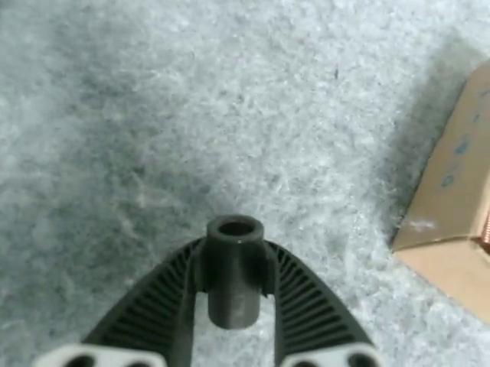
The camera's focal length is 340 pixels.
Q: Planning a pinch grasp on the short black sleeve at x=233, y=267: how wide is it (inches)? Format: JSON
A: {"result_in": 1}
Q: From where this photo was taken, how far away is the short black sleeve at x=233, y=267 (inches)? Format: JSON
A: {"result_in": 4}
